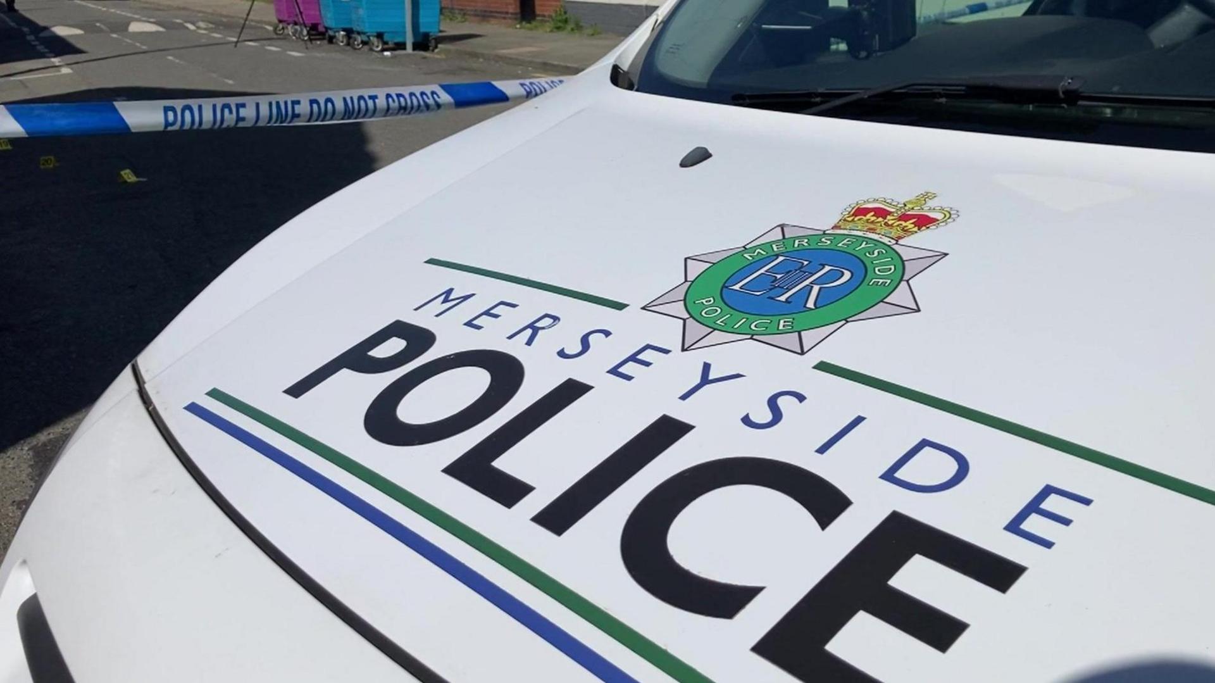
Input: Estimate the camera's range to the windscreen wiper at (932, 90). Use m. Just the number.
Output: 1.90
